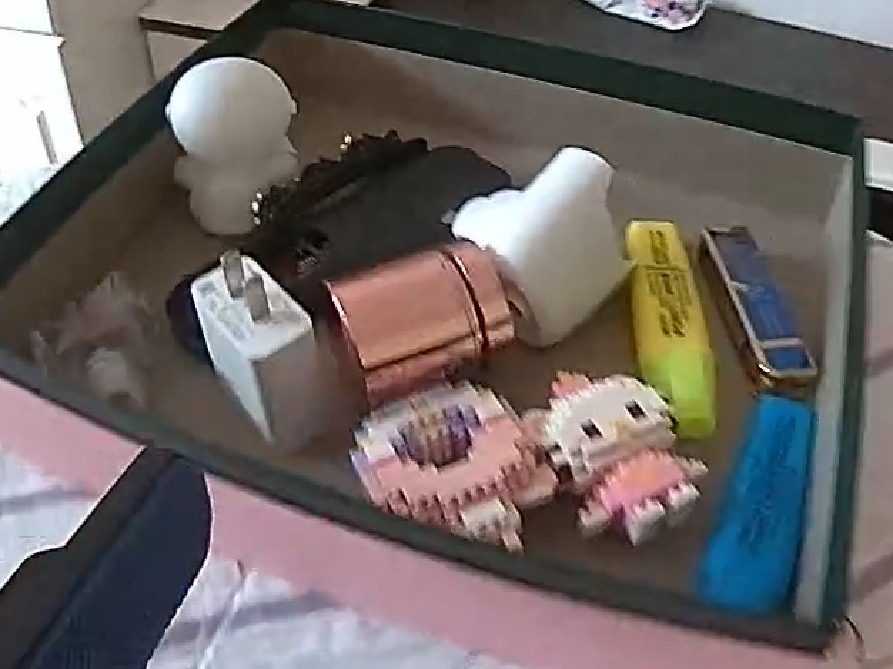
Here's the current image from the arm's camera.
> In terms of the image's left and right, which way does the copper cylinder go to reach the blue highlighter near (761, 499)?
Right
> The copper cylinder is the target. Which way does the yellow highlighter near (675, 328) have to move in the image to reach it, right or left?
Left
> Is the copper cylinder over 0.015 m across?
Yes
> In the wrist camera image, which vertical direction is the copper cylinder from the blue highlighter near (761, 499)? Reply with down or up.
Up
